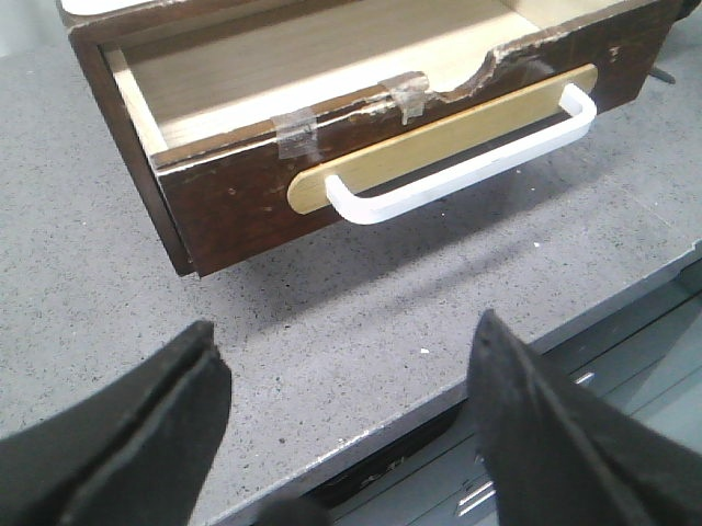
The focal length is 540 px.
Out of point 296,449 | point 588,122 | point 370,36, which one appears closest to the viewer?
point 588,122

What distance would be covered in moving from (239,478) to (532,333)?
8.63 inches

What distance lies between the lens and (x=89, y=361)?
1.265ft

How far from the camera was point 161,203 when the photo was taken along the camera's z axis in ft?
1.22

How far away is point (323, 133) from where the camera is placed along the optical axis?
0.25 m

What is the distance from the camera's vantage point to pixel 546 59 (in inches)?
11.52

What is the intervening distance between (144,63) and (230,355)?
0.22 meters

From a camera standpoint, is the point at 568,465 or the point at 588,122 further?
the point at 588,122

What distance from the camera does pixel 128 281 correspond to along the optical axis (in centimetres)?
43.1

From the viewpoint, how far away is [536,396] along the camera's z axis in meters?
0.09

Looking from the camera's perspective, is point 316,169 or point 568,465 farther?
point 316,169

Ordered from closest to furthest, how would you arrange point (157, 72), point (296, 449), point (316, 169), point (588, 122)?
point (316, 169), point (588, 122), point (296, 449), point (157, 72)

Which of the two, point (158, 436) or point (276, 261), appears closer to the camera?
point (158, 436)

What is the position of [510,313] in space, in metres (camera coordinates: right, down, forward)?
(0.117, 0.055, 0.396)

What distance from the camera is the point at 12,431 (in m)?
0.35

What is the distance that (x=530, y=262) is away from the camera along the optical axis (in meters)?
0.43

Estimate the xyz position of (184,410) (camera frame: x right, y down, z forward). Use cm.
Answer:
(-2.8, 2.9, 9.2)

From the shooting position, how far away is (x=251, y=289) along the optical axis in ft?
1.38

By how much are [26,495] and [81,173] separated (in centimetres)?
51.6

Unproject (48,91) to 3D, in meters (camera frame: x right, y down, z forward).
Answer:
(-0.342, -0.166, 0.612)

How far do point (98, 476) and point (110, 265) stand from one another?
408 mm

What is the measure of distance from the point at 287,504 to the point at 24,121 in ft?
1.59

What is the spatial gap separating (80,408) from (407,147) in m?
0.23
